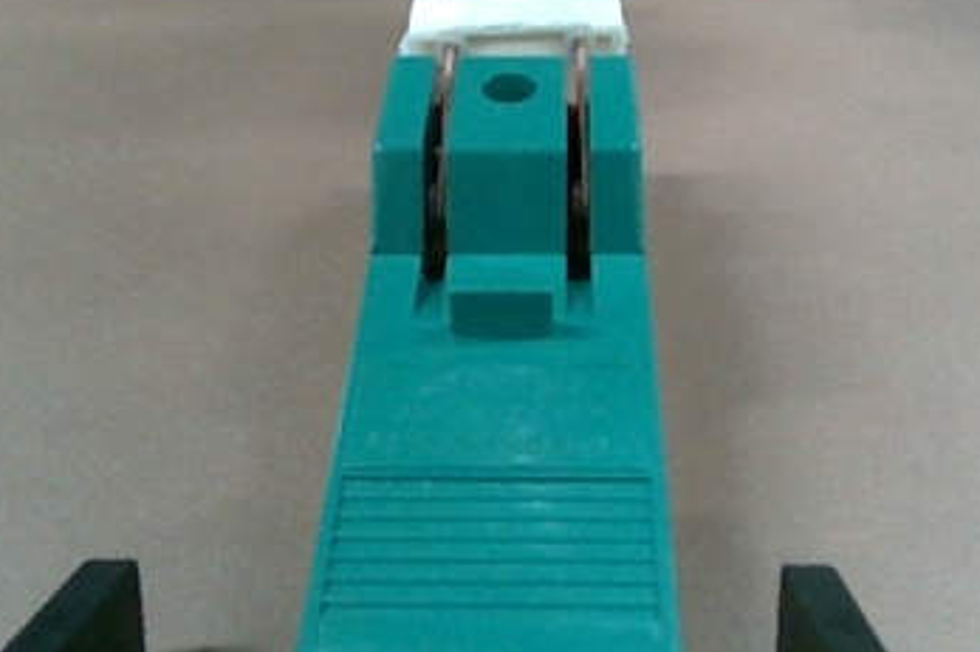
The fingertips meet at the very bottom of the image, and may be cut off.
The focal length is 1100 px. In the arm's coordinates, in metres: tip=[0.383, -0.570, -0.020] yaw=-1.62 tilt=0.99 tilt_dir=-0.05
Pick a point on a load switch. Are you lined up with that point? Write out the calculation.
Load switch: pixel (495, 436)
Spot straight below the gripper: (462, 631)
Offset right in the image ≈ 0.007 m
Offset up in the image ≈ 0.004 m
Image right, in the arm's axes = (cos(yaw), sin(yaw)) = (cos(-1.62), sin(-1.62)) = (-0.049, -0.999)
Image up, in the arm's axes = (-sin(yaw), cos(yaw)) = (0.999, -0.049)
Move = offset right * image right + offset up * image up = 0.007 * (-0.049, -0.999) + 0.004 * (0.999, -0.049) = (0.004, -0.007) m
Target = tip + move = (0.383, -0.570) + (0.004, -0.007) = (0.387, -0.577) m
Length of the move = sqrt(0.004^2 + (-0.007)^2) = 0.008 m
Lined up (within 0.02 m)? 0.008 < 0.02, so yes
